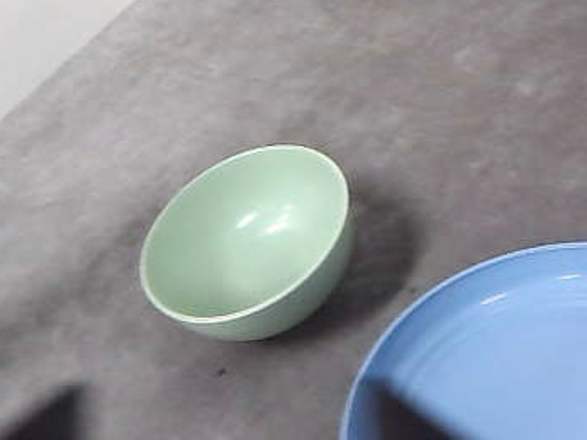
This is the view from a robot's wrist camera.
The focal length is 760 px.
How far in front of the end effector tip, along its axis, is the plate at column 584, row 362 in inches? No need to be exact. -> 8 inches
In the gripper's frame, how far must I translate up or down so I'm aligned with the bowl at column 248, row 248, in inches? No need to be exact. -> down: 5 inches
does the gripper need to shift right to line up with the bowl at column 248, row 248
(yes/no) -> yes
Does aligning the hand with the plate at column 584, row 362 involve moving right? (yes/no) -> yes
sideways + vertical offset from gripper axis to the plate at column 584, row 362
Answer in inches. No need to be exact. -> right: 7 inches; down: 5 inches
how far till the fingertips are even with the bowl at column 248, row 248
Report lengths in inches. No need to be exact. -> 14 inches
